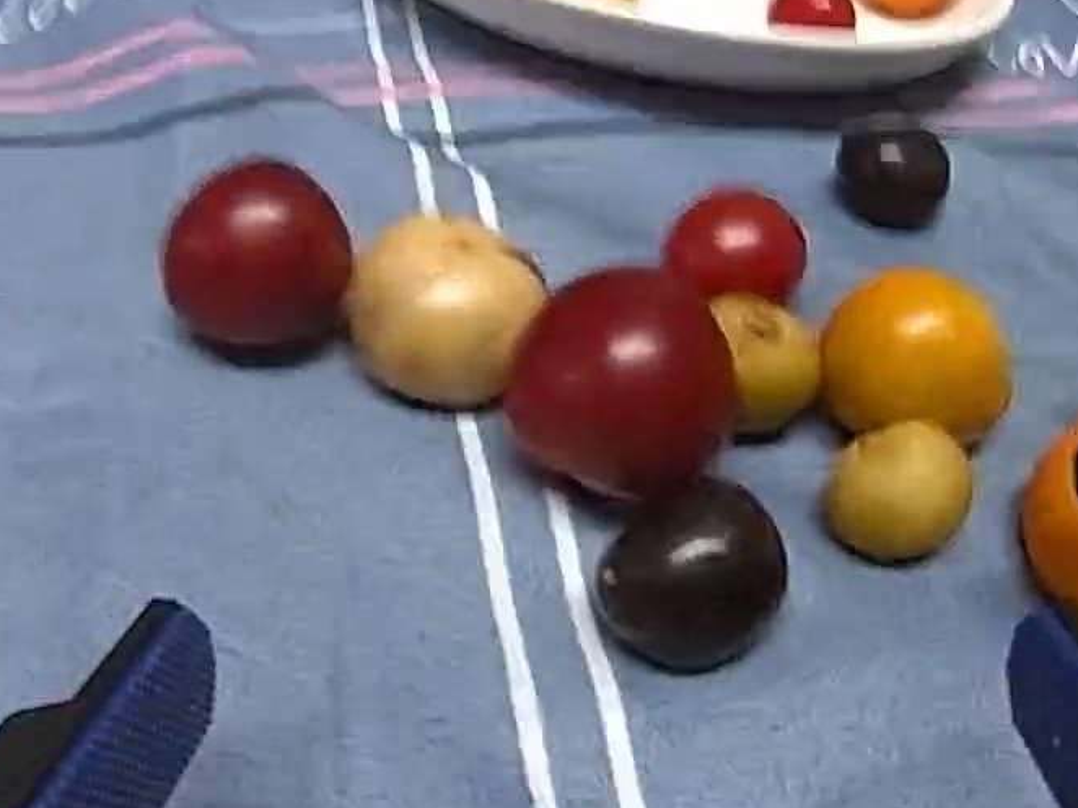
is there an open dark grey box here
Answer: No
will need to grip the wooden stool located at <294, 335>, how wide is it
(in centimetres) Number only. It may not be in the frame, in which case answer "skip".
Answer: skip
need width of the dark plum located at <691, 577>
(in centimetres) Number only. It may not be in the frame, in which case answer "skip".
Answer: 3
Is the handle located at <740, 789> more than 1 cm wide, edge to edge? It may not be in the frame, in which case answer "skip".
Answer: skip
